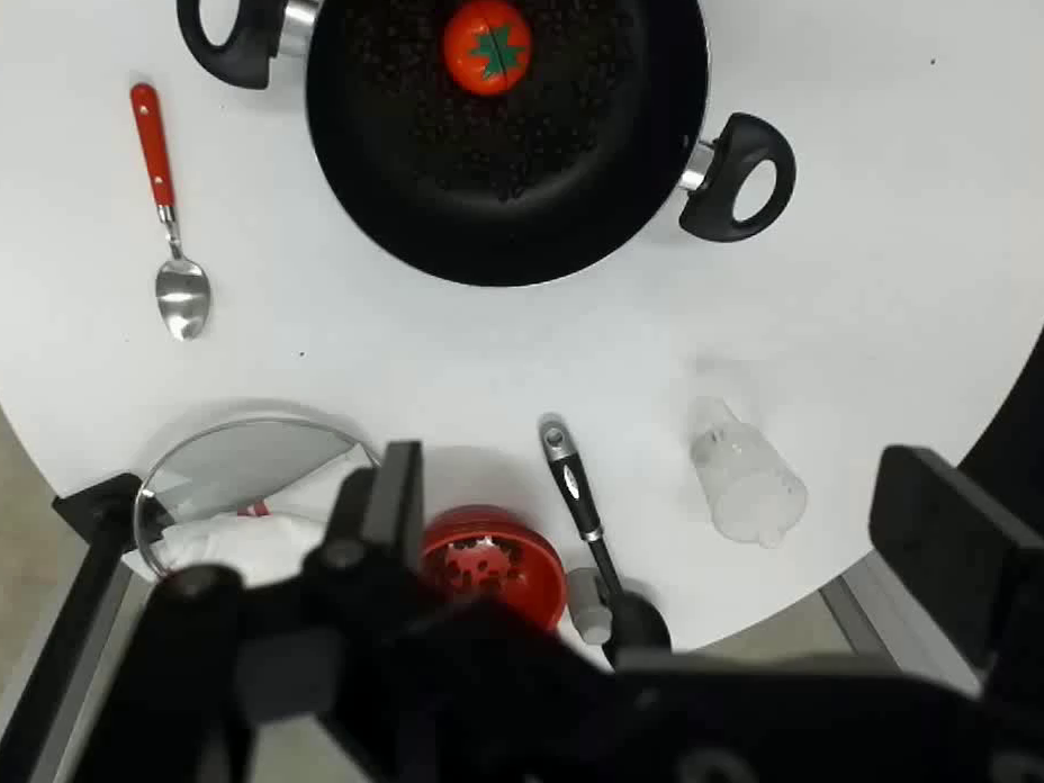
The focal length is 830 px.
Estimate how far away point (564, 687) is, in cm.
8.5
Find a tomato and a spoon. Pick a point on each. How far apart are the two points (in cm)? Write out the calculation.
Tomato: pixel (486, 30), depth ≈ 51.6 cm
Spoon: pixel (181, 284), depth ≈ 64.6 cm
Gap in the image plane ≈ 27.8 cm
Depth gap = 64.6 - 51.6 = 13.0 cm
Distance = √(gap in the image plane² + depth gap²) = √(27.8² + 13.0²) = 30.7 cm
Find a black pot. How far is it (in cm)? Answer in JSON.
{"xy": [486, 233], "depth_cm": 60.1}
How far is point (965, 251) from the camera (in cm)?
64.6
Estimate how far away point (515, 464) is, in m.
0.75
